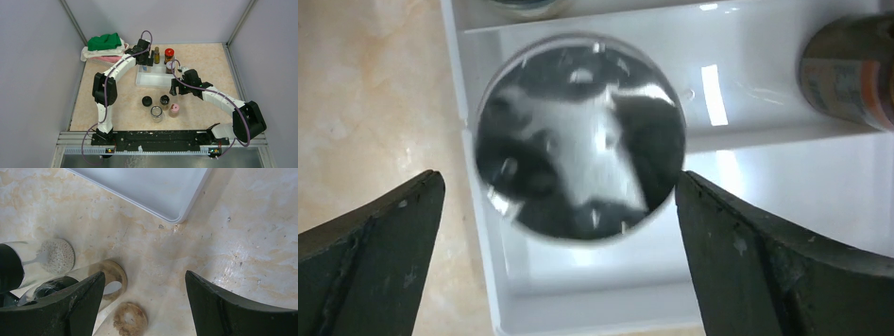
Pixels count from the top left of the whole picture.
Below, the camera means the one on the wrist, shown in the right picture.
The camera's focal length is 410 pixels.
The silver lid at 581,137 is roughly 5.5 centimeters across.
Between the tray at 755,99 and the silver lid at 581,137, the one that lies farther from the camera is the tray.
The tray at 755,99 and the silver lid at 581,137 are 19.2 centimeters apart.
